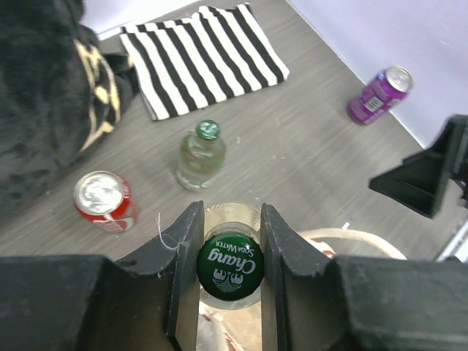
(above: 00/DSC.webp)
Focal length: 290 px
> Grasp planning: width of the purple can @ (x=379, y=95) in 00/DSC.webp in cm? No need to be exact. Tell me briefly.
Best guess: 6 centimeters.
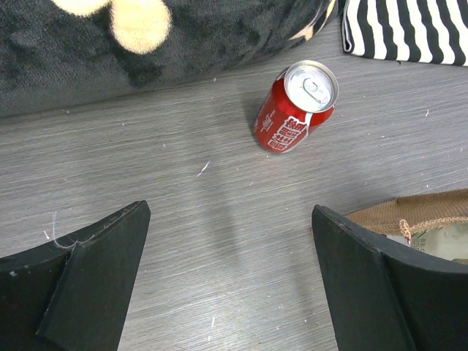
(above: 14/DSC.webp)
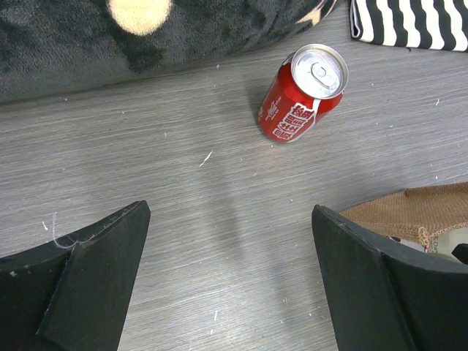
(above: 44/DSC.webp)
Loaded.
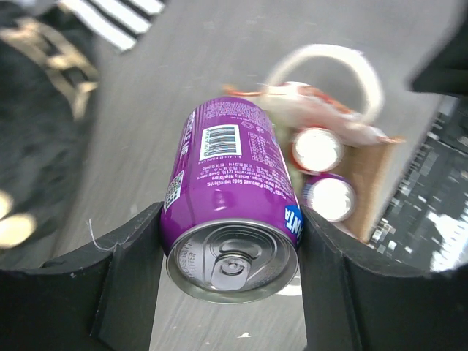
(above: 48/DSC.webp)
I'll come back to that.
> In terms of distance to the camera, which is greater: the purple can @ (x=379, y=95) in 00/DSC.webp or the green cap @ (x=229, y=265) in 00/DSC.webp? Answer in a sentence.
The purple can is further away.
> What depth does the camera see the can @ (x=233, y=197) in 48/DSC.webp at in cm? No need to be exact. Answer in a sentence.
The can @ (x=233, y=197) in 48/DSC.webp sits about 11 centimeters away.
